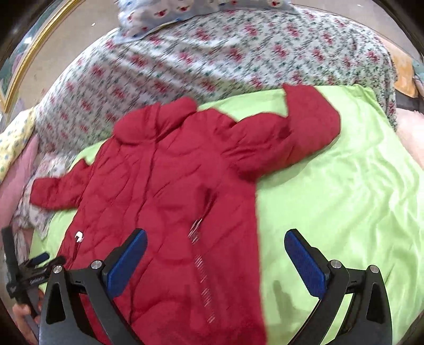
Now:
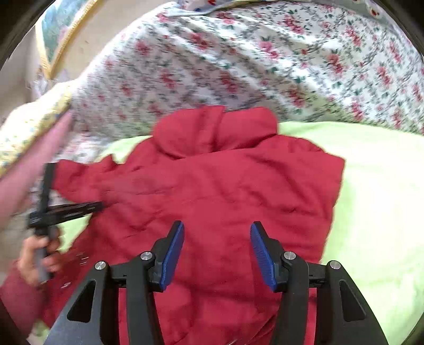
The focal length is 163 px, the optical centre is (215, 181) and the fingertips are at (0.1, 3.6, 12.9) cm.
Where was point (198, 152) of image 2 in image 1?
[148, 136]
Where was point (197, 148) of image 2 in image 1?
[146, 133]
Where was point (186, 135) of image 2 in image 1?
[138, 126]
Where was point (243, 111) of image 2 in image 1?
[172, 102]
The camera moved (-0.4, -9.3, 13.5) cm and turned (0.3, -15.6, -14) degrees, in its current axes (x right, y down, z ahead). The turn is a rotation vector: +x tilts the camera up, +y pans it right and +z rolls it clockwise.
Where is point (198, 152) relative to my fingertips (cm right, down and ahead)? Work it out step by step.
In image 1: (148, 136)
Lens distortion: too large to triangulate
Depth by eye ≈ 29.6 cm
Right of the camera = (x − centre x) × depth ÷ focal length = (198 − 215) × 29.6 ÷ 163 = -3.1 cm
Down from the camera = (y − centre y) × depth ÷ focal length = (152 − 181) × 29.6 ÷ 163 = -5.3 cm
From the fingertips = (right, down, depth) − fingertips = (-3.1, -5.3, 29.6) − (0.1, 3.6, 12.9) = (-3.2, -8.9, 16.7) cm
Would closing now pinch that exact spot? no
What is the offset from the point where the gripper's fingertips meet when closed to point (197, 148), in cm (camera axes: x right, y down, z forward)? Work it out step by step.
In image 1: (146, 133)
Lens distortion: too large to triangulate
Depth by eye ≈ 29.8 cm
Right of the camera ≈ -3.4 cm
Down from the camera ≈ -6.2 cm
From the fingertips = (right, down, depth) − fingertips = (-3.4, -6.2, 29.8) − (0.1, 3.6, 12.9) = (-3.5, -9.8, 16.9) cm
Would closing now pinch that exact spot? no
